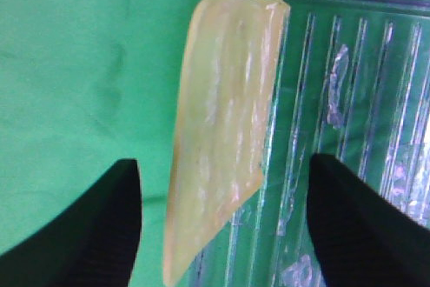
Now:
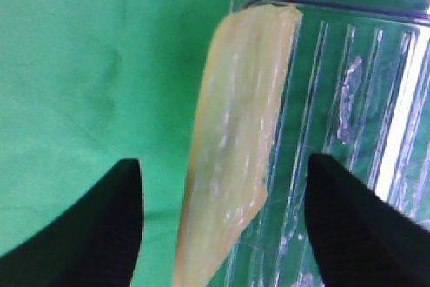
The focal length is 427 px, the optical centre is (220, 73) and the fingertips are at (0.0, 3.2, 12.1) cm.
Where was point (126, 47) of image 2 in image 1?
[130, 41]
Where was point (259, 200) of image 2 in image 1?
[255, 182]
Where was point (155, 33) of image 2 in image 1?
[157, 28]
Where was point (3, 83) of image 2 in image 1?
[20, 77]
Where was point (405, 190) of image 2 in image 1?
[395, 172]
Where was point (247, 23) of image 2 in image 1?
[228, 9]
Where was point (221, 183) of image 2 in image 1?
[212, 158]
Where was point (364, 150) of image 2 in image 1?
[354, 135]
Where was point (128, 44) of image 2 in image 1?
[132, 39]
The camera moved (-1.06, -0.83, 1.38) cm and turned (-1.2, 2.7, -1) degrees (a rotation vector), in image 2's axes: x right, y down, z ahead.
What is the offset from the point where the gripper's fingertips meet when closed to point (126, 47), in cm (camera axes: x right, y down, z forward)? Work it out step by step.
In image 1: (130, 41)
Lens distortion: small
With the camera's turn undone = (130, 41) rotated by (1.2, -2.7, 1) degrees = (109, 30)
Parallax in x = 109 - 126 = -17 px
Pixels from centre = 109 - 220 = -111 px
Depth = (focal length × move right - pixels from centre × move ahead) / parallax = (427 × (-1.06) - (-111) × 1.38) / (-17) = (-452.62 - (-153.18)) / (-17) = -299.44 / (-17) = 17.6 cm
Right of the camera = (x - centre x) × depth / focal length = (126 - 220) × 17.6 / 427 = -3.9 cm
Down from the camera = (y - centre y) × depth / focal length = (47 - 73) × 17.6 / 427 = -1.1 cm
From the fingertips = (right, down, depth) - fingertips = (-3.9, -1.1, 17.6) - (0.0, 3.2, 12.1) = (-3.9, -4.3, 5.5) cm
Would closing now pinch that exact spot? no
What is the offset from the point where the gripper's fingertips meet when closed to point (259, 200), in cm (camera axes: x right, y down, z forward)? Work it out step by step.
In image 1: (255, 182)
Lens distortion: small
With the camera's turn undone = (255, 182) rotated by (1.2, -2.7, 1) degrees = (233, 173)
Parallax in y = 173 - 200 = -27 px
Pixels from centre = 173 - 73 = 100 px
Depth = (focal length × move down - pixels from centre × move ahead) / parallax = (427 × (-0.83) - 100 × 1.38) / (-27) = (-354.41 - 138) / (-27) = -492.41 / (-27) = 18.2 cm
Right of the camera = (x - centre x) × depth / focal length = (259 - 220) × 18.2 / 427 = 1.7 cm
Down from the camera = (y - centre y) × depth / focal length = (200 - 73) × 18.2 / 427 = 5.4 cm
From the fingertips = (right, down, depth) - fingertips = (1.7, 5.4, 18.2) - (0.0, 3.2, 12.1) = (1.7, 2.2, 6.1) cm
Would closing now pinch that exact spot? no
